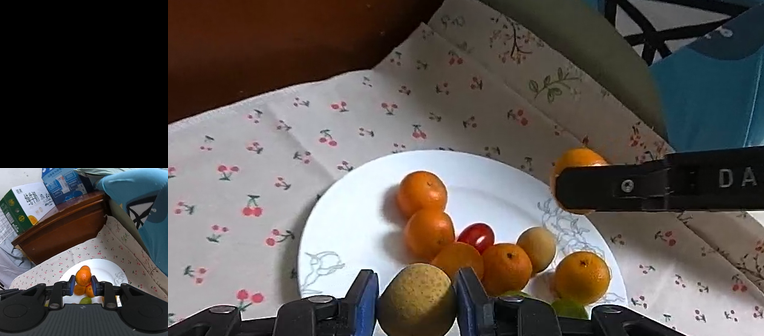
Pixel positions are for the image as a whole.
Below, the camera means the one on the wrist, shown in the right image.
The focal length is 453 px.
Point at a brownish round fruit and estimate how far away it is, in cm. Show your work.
Position in the image: (537, 248)
Opposite edges: (529, 228), (548, 265)
Apparent size = √((548 - 529)² + (265 - 228)²) = 42 px
True size ≈ 2.6 cm
Distance from the camera = focal length · true size / apparent size = 453 · 2.6 / 42 = 28.0 cm
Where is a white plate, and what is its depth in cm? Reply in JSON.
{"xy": [346, 200], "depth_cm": 28.1}
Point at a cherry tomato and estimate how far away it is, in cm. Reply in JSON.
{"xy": [476, 235], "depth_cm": 26.9}
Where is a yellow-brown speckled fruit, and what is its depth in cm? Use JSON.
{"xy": [417, 312], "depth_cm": 13.4}
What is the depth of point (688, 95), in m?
0.273
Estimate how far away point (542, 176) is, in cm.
35.8
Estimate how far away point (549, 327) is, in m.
0.090
